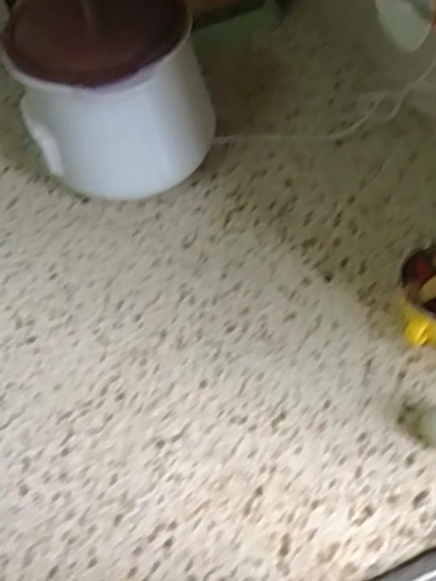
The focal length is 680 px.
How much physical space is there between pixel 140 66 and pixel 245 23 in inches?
15.03

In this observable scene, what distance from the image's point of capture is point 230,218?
0.79 metres

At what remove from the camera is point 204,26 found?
3.187ft

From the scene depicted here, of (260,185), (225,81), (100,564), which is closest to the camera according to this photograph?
(100,564)

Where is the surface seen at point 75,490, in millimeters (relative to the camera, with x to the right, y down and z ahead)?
(-124, 173, 634)

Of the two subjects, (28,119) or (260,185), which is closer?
(28,119)

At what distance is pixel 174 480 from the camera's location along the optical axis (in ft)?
2.05

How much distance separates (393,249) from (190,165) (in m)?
0.26

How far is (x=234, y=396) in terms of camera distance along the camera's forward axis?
2.173ft

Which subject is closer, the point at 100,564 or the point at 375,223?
the point at 100,564

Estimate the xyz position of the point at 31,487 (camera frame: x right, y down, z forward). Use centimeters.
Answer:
(-16.4, 17.2, 64.3)

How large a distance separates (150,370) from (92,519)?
0.471 feet

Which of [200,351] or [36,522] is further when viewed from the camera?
[200,351]

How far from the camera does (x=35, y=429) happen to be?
0.68 m

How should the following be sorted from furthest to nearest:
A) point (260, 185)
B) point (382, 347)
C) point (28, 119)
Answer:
point (260, 185)
point (28, 119)
point (382, 347)

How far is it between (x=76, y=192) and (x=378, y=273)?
0.37 m

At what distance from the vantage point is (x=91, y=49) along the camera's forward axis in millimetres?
688

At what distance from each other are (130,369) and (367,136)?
1.339ft

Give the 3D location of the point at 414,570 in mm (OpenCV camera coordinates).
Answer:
(154, 217, 548)

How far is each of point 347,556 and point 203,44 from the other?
27.75 inches

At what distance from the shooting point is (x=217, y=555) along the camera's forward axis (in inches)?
23.07

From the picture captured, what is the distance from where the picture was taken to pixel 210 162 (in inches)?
33.21

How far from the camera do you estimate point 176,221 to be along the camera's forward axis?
31.50 inches
